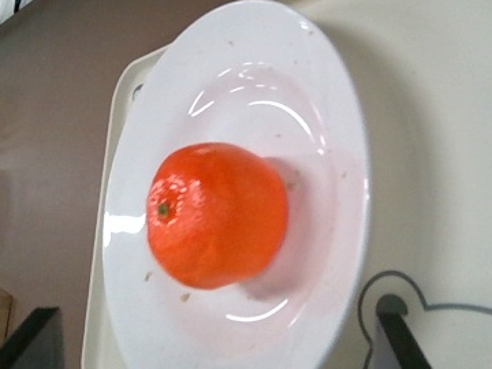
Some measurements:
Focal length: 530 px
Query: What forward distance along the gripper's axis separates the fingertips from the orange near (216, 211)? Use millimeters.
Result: Along the tool axis, the orange near (216, 211) sits beyond the tool tip by 78 millimeters.
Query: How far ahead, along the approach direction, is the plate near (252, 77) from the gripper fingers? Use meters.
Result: To be level with the plate near (252, 77), the gripper must still advance 0.153 meters.
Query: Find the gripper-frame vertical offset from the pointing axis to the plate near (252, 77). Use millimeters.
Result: The gripper's vertical error to the plate near (252, 77), expressed in its own frame, is 73 millimeters up.
